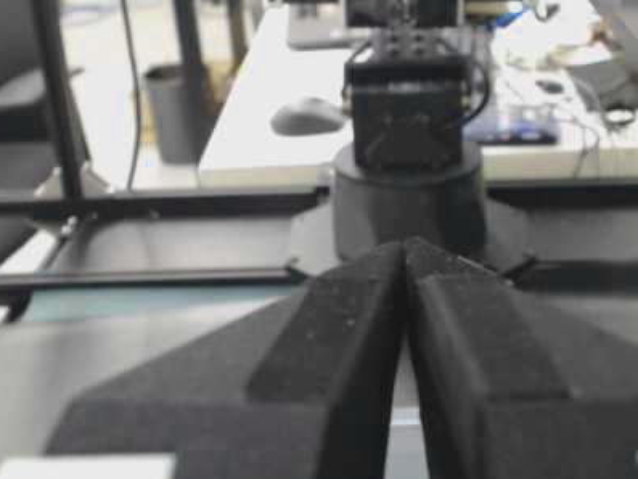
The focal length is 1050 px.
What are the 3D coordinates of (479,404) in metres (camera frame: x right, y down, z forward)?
(0.014, 0.014, 0.087)

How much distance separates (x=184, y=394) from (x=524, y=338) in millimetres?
35

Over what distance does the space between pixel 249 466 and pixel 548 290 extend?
72.6cm

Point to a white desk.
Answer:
[267, 94]

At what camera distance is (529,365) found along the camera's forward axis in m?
0.094

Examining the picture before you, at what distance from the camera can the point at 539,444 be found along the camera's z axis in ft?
0.257

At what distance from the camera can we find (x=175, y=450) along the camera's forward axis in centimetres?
7.9

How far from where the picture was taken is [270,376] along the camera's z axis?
0.296 feet

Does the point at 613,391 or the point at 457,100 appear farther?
the point at 457,100

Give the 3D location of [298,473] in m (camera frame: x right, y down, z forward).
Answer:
(-0.002, 0.017, 0.078)

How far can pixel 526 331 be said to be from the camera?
10.4 centimetres

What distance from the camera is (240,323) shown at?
0.350 feet

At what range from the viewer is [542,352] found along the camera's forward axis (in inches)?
3.81

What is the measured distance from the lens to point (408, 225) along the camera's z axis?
78.8 centimetres

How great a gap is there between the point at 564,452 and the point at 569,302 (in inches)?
27.82

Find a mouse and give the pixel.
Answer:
(307,118)

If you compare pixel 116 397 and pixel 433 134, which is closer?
pixel 116 397
